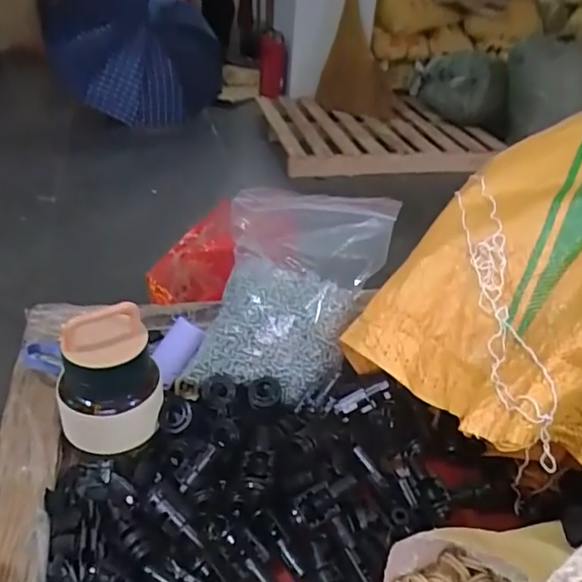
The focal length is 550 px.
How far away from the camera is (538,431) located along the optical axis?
360 millimetres

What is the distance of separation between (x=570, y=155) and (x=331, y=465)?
324 millimetres

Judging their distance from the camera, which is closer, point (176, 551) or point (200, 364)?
point (176, 551)

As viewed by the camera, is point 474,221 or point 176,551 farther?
point 474,221

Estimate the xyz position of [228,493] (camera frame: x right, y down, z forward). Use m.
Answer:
(-0.044, 0.144, 0.393)

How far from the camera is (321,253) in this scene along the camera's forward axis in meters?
0.523

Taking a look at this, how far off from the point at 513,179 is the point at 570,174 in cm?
4.3

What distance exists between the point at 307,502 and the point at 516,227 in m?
0.266

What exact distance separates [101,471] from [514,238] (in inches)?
14.40

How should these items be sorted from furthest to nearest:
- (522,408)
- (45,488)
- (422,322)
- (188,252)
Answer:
(188,252) → (422,322) → (45,488) → (522,408)

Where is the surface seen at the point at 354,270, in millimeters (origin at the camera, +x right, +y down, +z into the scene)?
(58, -19, 510)

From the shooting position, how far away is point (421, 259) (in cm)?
46.0

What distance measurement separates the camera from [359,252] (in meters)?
0.520

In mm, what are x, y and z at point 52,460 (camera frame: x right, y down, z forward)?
(-185, 131, 429)

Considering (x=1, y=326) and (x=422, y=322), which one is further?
(x=1, y=326)

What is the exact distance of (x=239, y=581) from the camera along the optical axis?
0.368 meters

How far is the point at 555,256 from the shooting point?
1.424 ft

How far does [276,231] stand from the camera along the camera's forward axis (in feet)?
1.661

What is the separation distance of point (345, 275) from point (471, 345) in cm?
13.0

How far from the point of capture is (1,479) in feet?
1.337

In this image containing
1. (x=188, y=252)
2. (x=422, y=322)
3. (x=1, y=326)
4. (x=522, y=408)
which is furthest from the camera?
(x=1, y=326)

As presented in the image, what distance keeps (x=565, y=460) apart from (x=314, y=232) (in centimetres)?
28.0

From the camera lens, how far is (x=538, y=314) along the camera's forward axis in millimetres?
436
